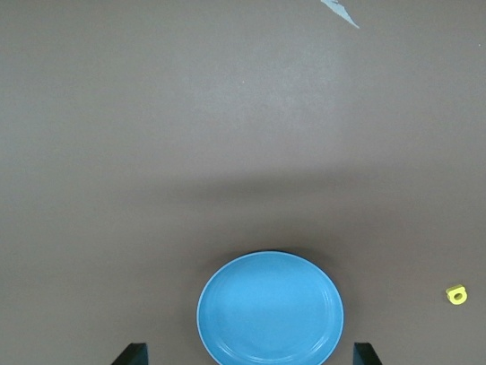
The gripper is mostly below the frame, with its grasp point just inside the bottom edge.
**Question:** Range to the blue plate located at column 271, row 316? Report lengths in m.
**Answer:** 0.487

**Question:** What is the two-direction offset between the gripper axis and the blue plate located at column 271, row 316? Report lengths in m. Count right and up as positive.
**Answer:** +0.006, -0.102

